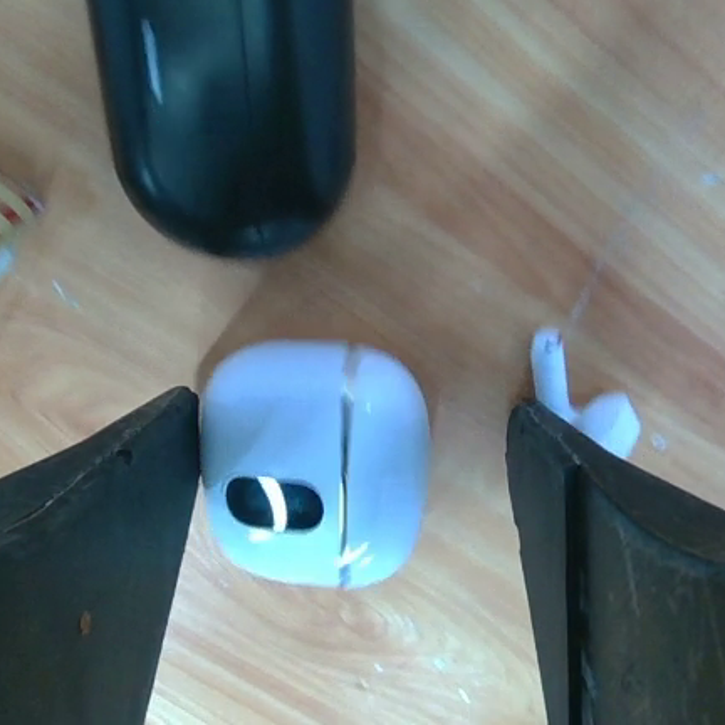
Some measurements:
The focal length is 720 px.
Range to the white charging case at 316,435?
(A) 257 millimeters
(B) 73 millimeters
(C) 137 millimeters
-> C
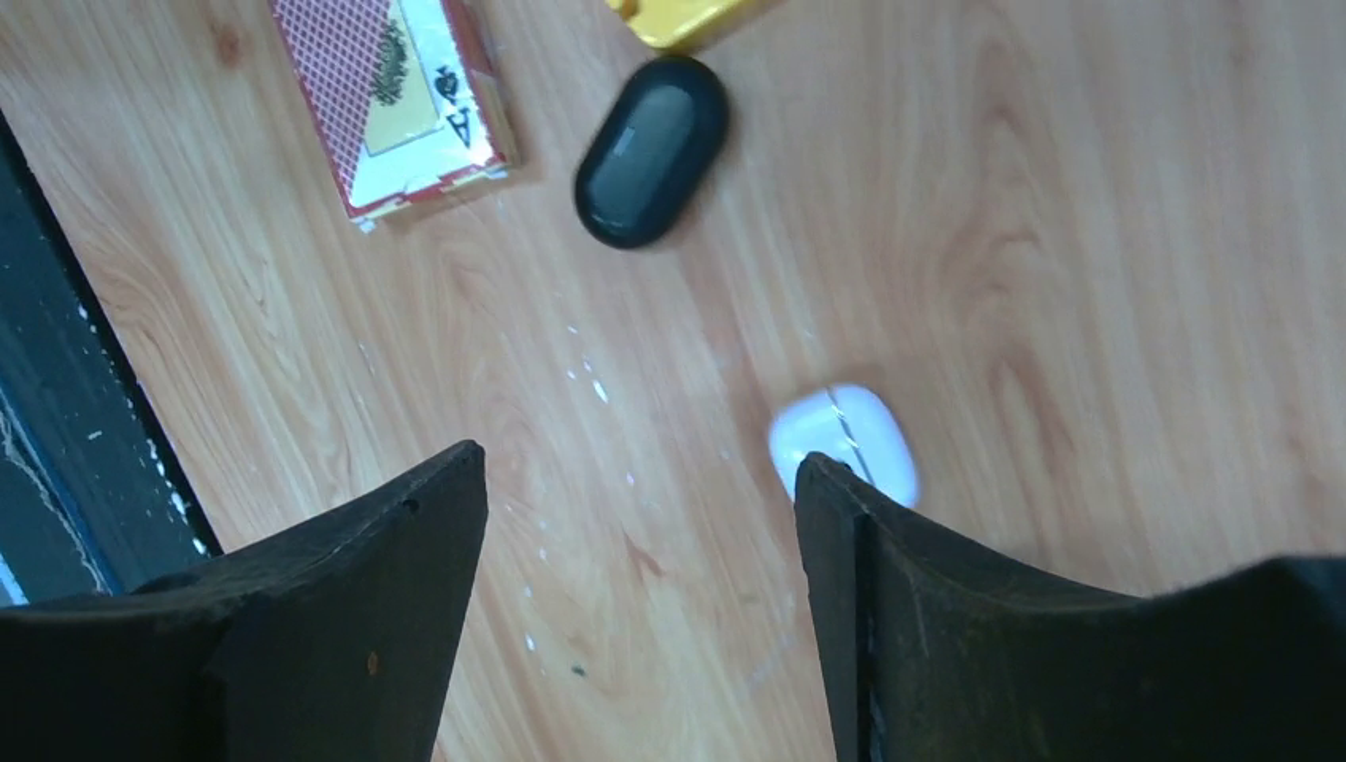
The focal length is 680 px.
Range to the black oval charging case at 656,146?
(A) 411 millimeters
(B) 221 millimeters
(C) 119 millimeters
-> B
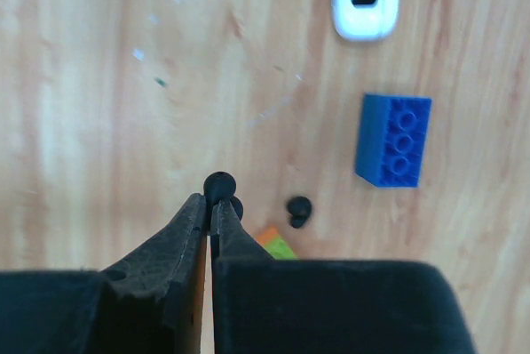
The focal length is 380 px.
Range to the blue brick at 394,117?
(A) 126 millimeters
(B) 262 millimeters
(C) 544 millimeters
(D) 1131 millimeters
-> B
